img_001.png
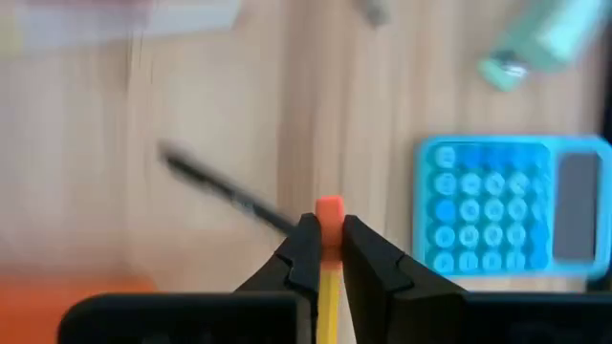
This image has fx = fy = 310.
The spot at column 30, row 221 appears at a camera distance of 22.1 centimeters.
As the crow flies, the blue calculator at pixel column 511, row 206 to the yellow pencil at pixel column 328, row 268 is 20.0 centimeters.
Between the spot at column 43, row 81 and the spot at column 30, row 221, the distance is 10.0 centimeters.
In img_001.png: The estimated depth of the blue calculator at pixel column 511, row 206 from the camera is 23.3 centimeters.
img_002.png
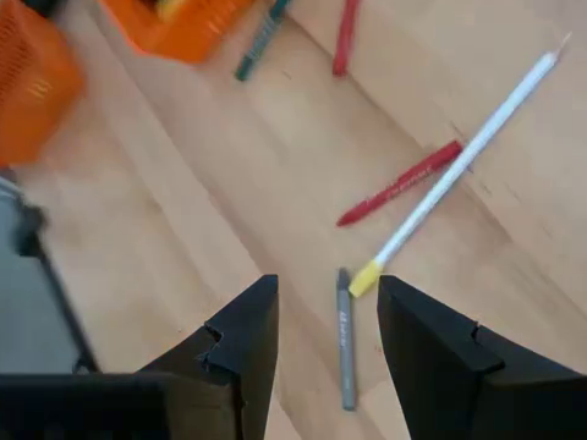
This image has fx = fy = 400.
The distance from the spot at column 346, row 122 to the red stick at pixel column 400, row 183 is 5.7 centimeters.
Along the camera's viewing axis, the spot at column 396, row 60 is 25.2 centimeters out.
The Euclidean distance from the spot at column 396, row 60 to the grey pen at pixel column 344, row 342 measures 18.4 centimeters.
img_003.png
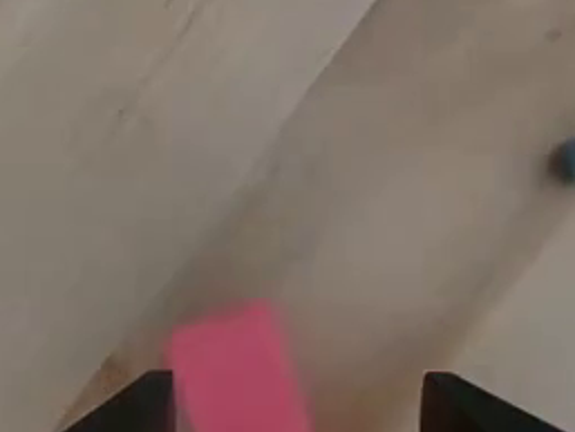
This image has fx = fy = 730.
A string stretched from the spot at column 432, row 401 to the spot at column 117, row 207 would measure 6.6 centimeters.
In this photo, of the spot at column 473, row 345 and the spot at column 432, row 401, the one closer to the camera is the spot at column 432, row 401.
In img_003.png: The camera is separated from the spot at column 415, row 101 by 13.7 centimeters.
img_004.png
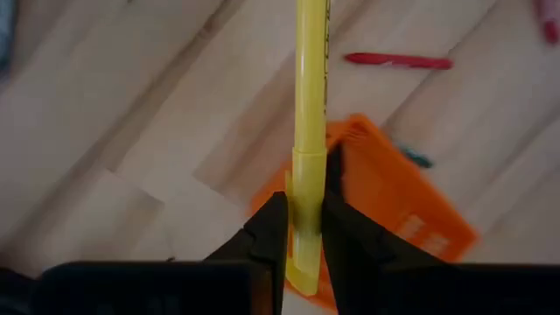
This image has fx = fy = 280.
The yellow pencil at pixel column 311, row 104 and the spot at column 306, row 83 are 0.6 centimeters apart.
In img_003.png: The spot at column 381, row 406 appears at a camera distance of 13.3 centimeters.
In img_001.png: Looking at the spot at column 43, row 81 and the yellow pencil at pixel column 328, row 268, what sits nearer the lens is the yellow pencil at pixel column 328, row 268.
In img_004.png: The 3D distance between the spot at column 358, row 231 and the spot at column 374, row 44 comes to 16.9 centimeters.
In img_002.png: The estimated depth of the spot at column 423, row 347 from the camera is 7.7 centimeters.
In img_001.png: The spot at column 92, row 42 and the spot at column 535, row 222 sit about 35.7 centimeters from each other.
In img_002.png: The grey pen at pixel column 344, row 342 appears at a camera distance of 25.2 centimeters.
